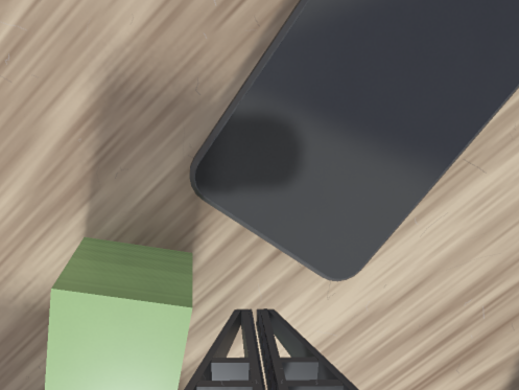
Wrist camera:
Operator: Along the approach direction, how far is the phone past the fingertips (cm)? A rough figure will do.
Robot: ~6cm
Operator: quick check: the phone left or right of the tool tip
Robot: right
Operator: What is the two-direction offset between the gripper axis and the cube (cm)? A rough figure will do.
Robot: left: 4cm; down: 2cm
